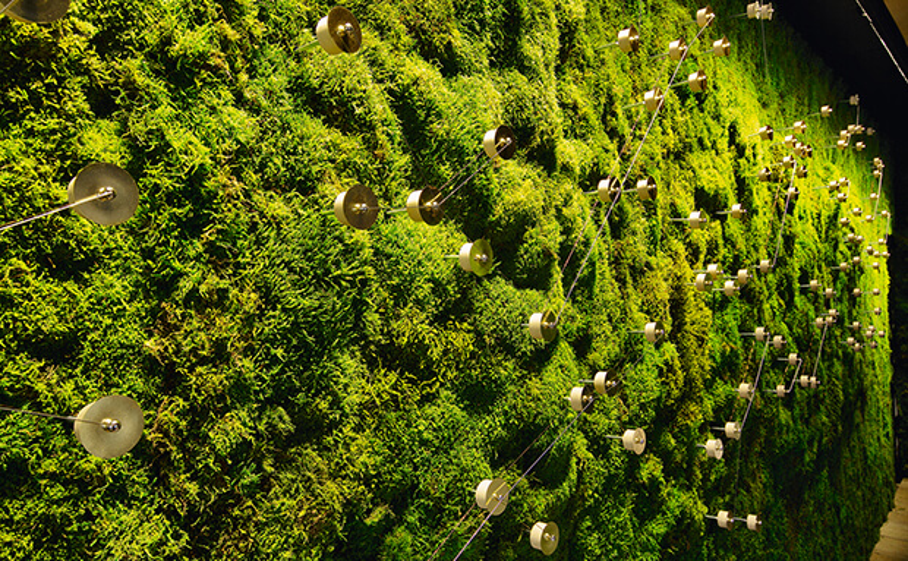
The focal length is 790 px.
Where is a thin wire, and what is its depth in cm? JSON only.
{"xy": [629, 172], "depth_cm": 177.6}
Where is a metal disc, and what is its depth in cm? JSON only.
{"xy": [95, 185], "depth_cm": 85.1}
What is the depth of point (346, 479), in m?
1.096
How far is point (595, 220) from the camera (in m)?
1.695
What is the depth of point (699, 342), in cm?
208.5
